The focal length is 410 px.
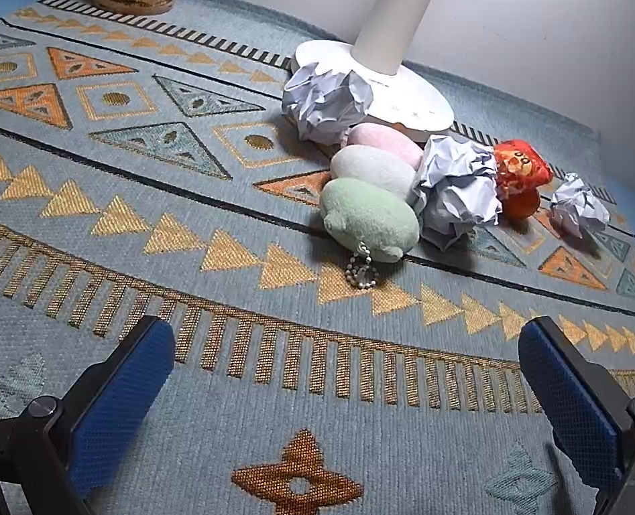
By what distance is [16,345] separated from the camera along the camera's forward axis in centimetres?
11.9

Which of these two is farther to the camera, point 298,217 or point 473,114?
point 473,114

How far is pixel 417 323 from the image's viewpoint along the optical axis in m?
0.194

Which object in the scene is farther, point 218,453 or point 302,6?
point 302,6

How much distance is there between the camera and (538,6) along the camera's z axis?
1.151ft

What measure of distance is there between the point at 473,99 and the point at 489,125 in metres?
0.043

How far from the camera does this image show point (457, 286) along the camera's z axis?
22.2cm

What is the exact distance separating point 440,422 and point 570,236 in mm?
244

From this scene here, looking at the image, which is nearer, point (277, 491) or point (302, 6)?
point (277, 491)

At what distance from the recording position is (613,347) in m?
0.231

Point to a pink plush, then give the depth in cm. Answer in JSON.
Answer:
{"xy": [383, 142], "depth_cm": 24.3}

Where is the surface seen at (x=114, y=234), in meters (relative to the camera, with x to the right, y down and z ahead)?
(-0.090, -0.008, 0.167)

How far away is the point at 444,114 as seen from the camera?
343 millimetres

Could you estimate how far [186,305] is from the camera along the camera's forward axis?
0.159 m

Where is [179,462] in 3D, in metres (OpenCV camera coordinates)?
(-0.046, 0.069, 0.119)

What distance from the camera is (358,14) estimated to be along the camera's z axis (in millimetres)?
385

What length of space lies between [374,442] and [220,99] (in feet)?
0.766

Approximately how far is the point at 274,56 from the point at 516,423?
345 millimetres
